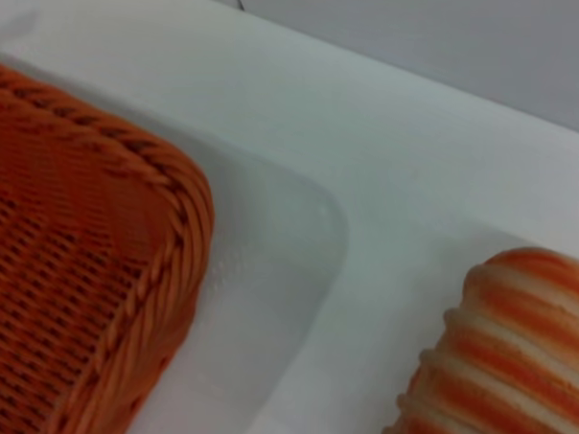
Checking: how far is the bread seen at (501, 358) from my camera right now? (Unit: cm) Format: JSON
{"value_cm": 18.2}
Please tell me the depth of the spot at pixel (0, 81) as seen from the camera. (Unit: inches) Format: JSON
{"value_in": 9.2}
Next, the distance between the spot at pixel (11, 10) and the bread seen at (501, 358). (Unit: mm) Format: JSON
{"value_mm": 361}
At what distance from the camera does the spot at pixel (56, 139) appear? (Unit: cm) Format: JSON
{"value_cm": 22.8}
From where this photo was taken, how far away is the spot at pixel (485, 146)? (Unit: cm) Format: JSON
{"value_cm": 26.8}
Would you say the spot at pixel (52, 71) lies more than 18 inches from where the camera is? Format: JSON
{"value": false}
